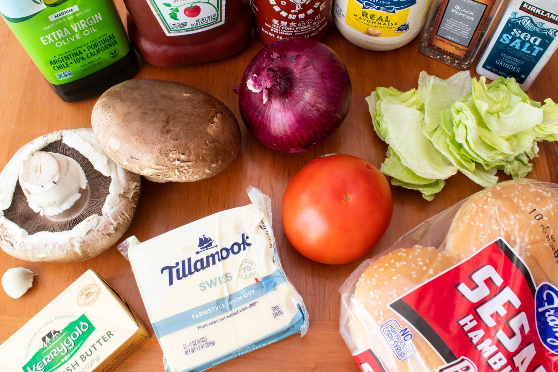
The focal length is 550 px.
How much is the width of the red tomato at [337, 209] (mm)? 80 millimetres
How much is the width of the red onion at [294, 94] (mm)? 86 millimetres
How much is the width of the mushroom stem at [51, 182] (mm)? 46 millimetres
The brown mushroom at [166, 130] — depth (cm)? Maybe 39.9 centimetres.
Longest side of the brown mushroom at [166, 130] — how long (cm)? It's about 11.2 centimetres long.
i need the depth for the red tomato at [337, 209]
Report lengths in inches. That's 14.9 inches.
